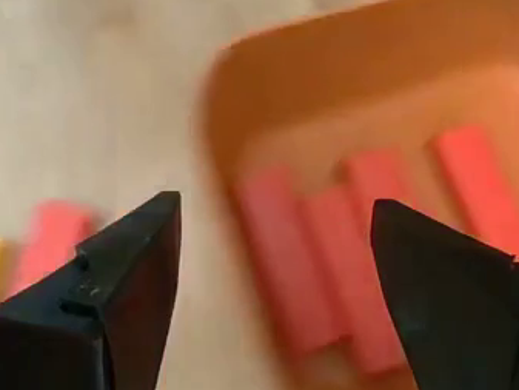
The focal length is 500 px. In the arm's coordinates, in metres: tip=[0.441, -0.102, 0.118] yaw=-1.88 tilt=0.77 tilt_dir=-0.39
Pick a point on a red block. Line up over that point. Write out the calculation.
Red block: at (287, 262)
Spot straight below the gripper: (249, 285)
Offset right in the image ≈ 0.015 m
Offset up in the image ≈ 0.008 m
Image right, in the arm's axes = (cos(yaw), sin(yaw)) = (cos(-1.88), sin(-1.88)) = (-0.304, -0.953)
Image up, in the arm's axes = (-sin(yaw), cos(yaw)) = (0.953, -0.304)
Move = offset right × image right + offset up × image up = 0.015 × (-0.304, -0.953) + 0.008 × (0.953, -0.304) = (0.003, -0.017) m
New position = tip + move = (0.441, -0.102) + (0.003, -0.017) = (0.444, -0.119) m
Length of the move = √(0.003² + (-0.017)²) = 0.017 m
Already lined up (within 0.02 m)? 0.017 < 0.02, so yes
